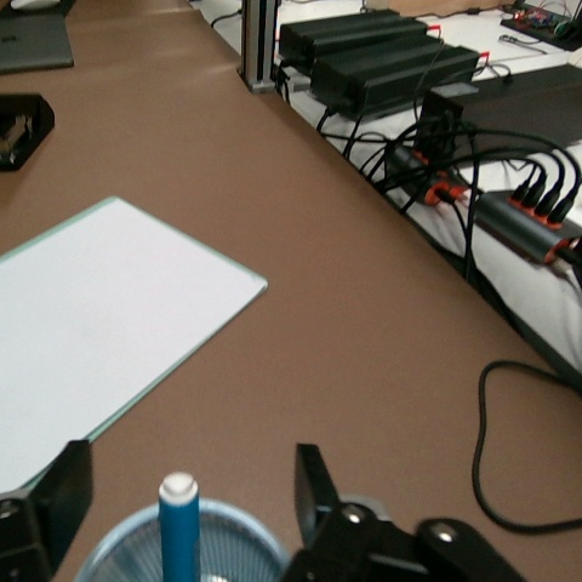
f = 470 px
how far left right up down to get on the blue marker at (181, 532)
left by 0.6 cm, down by 3.2 cm
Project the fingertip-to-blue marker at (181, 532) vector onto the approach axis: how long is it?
0.9 cm
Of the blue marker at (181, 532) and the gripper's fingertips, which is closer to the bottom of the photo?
the blue marker at (181, 532)
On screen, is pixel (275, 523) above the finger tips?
no
